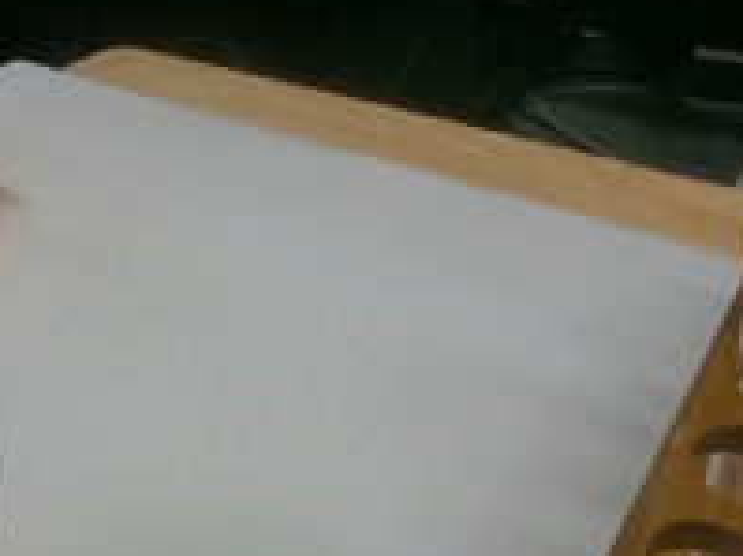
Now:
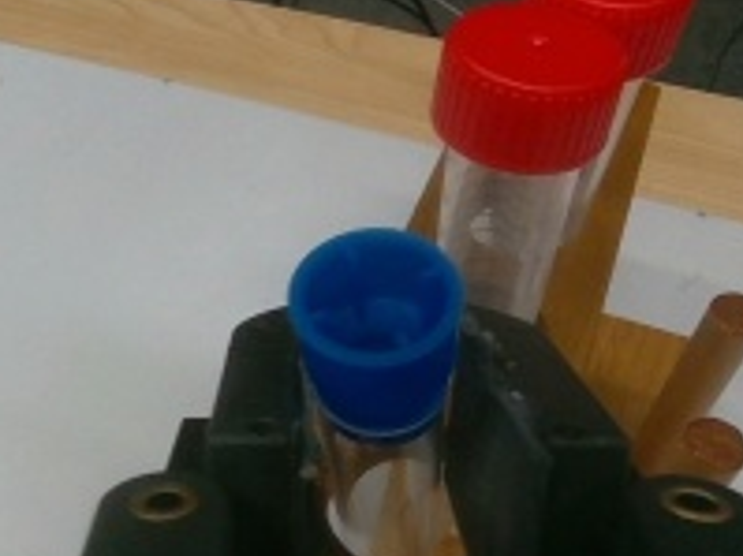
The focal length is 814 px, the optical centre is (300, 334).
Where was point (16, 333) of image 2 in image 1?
[389, 342]
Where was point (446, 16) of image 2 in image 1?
hidden
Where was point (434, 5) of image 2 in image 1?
hidden
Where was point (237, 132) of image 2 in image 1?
[543, 227]
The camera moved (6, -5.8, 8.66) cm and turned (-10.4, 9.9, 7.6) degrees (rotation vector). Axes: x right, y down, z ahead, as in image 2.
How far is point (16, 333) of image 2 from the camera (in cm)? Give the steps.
In image 1: (389, 342)
Lens distortion: small
With the camera's turn undone = (389, 342) rotated by (10.4, -9.9, -7.6) degrees = (239, 191)
Disparity in x = 239 - 16 = 223 px
Pixels from centre = 239 - 300 = -61 px
Depth = (focal length * move right - pixels from centre * move ahead) / disparity = (814 * 6 - (-61) * 8.66) / 223 = (4884 - (-528.26)) / 223 = 5412.26 / 223 = 24.3 cm
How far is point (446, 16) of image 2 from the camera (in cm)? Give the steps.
In image 1: hidden, so can't triangulate
Estimated depth ~ 149.4 cm
